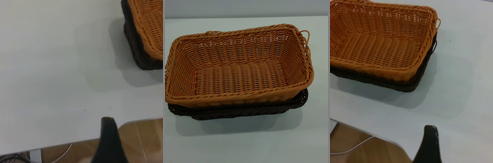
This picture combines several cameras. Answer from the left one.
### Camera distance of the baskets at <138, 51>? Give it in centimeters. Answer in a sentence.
The distance between the lens and the baskets at <138, 51> is 43.3 centimeters.

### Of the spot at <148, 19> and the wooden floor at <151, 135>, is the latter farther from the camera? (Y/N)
Y.

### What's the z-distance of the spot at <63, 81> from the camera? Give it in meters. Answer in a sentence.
Relative to the camera, the spot at <63, 81> sits at a depth of 0.495 meters.

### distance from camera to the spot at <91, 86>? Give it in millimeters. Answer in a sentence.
From the lens, the spot at <91, 86> is about 493 millimeters away.

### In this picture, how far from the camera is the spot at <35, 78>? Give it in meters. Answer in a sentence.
The spot at <35, 78> lies at roughly 0.496 meters from the camera.

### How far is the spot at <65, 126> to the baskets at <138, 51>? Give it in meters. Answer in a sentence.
The actual distance between the spot at <65, 126> and the baskets at <138, 51> is close to 0.222 meters.

